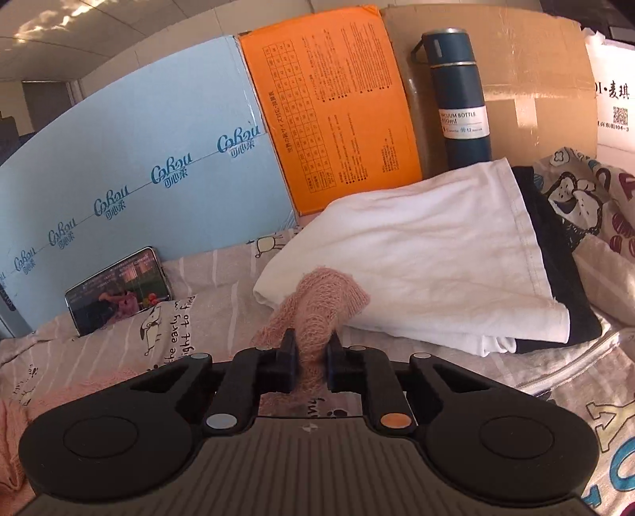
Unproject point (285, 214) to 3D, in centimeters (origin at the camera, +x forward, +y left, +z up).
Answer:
(37.8, 2.9, 6.4)

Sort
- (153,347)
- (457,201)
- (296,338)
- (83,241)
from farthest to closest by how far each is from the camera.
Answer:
(83,241)
(457,201)
(153,347)
(296,338)

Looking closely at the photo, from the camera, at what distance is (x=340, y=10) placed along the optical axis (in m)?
0.283

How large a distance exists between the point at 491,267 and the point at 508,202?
98mm

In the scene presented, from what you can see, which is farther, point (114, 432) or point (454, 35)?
point (454, 35)

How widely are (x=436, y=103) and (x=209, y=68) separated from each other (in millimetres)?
301

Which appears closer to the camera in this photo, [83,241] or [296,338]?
[296,338]

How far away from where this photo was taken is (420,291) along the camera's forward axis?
0.626 ft

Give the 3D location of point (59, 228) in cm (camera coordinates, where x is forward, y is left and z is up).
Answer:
(27.8, 31.7, 4.6)

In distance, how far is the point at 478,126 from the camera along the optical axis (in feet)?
0.959

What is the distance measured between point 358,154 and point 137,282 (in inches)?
13.29

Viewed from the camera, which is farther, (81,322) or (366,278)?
(81,322)

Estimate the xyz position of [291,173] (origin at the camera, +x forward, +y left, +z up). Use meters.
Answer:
(0.406, 0.022, 0.128)

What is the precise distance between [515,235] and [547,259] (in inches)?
1.64

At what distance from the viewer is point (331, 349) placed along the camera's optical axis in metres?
0.102

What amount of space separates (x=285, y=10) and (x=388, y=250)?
4097 millimetres

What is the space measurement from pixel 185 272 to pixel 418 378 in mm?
311

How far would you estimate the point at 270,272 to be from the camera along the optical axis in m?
0.237

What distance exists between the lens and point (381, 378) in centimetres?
7.6

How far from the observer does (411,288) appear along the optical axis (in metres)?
0.195

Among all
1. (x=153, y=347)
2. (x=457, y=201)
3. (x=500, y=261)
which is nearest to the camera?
(x=500, y=261)

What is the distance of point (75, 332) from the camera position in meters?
0.306

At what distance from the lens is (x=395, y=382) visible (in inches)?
2.86
